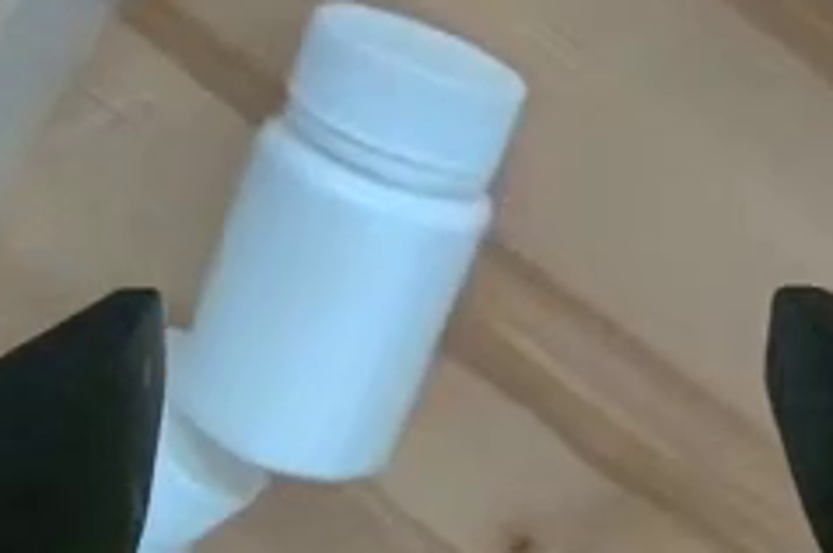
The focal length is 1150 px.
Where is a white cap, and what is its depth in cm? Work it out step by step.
Position in the image: (404, 96)
Opposite edges: (299, 56), (505, 144)
Apparent size = sqrt((505 - 299)^2 + (144 - 56)^2) = 224 px
Real size: about 3.4 cm
Depth = focal length * real size / apparent size = 1150 * 3.4 / 224 = 17.5 cm
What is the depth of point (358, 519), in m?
0.226
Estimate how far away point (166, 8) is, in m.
0.211
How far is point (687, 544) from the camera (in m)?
0.213
